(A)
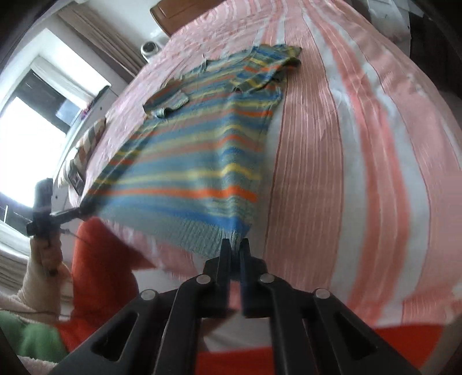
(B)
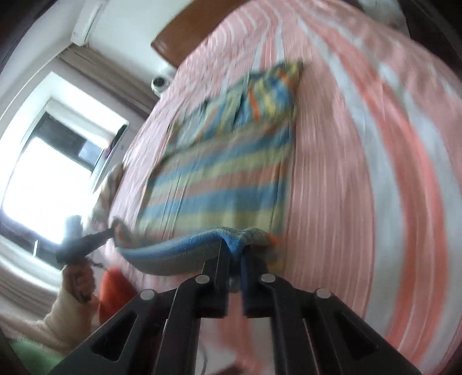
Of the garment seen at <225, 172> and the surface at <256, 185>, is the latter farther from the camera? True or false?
False.
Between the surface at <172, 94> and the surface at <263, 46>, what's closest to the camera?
The surface at <263, 46>.
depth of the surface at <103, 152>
Approx. 2387 mm.
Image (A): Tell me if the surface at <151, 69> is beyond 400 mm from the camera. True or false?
True.
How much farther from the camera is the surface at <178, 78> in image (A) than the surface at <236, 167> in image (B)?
247 mm.
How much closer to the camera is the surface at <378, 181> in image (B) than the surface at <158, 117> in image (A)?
259 mm.
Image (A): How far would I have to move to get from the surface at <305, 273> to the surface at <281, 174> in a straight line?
Approx. 114 mm.
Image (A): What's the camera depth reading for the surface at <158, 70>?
Approx. 705 mm.
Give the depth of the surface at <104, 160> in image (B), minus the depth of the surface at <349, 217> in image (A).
2084 mm.
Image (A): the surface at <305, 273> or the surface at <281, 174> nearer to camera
The surface at <305, 273>.
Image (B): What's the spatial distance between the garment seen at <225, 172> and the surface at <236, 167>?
Approx. 17 mm.
